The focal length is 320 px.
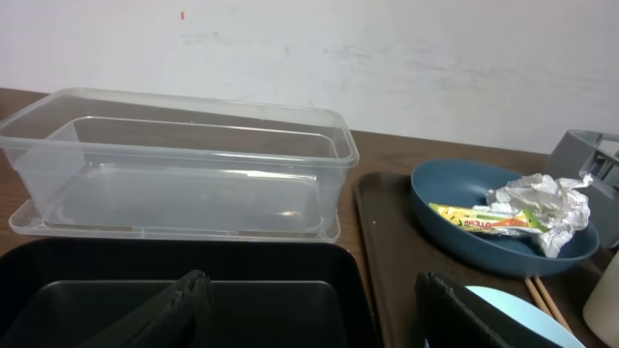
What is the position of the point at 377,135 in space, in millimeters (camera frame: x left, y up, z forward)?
(-128, 76, 612)

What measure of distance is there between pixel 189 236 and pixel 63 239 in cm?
10.1

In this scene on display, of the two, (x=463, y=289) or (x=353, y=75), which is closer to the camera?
(x=463, y=289)

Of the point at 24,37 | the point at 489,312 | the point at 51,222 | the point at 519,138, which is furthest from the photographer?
the point at 519,138

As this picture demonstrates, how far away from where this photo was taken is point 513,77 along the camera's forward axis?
568mm

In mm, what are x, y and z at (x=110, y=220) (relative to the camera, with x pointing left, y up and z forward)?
(205, -47, 317)

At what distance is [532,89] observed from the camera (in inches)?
22.80

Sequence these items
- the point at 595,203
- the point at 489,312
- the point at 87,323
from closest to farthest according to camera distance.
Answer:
the point at 489,312 → the point at 87,323 → the point at 595,203

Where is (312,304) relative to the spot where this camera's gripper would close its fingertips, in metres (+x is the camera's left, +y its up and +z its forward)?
(-0.002, -0.080, 0.178)

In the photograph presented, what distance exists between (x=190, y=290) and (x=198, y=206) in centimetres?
25.0

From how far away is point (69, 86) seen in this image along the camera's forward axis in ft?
1.84

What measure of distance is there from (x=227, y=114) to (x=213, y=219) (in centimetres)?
13.8

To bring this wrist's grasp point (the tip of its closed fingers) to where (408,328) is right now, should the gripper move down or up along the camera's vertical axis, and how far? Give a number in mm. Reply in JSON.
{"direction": "down", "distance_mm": 97}

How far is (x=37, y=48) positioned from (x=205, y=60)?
0.928 feet

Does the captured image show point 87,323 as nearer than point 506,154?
Yes

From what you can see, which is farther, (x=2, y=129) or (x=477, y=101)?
(x=477, y=101)

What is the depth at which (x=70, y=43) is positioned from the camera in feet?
1.72

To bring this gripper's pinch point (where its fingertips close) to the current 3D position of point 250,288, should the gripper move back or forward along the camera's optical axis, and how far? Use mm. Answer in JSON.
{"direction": "forward", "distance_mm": 184}

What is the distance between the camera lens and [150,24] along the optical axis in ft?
1.68

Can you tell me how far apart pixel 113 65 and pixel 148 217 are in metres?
0.37

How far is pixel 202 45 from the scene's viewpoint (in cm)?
53.2

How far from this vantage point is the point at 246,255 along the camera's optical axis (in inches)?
10.86

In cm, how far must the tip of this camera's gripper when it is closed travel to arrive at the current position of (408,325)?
21.5

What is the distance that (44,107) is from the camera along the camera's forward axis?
314 millimetres

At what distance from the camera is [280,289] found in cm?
28.2

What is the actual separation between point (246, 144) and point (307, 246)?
182mm

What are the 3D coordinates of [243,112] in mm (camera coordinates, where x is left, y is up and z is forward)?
(85, 77, 388)
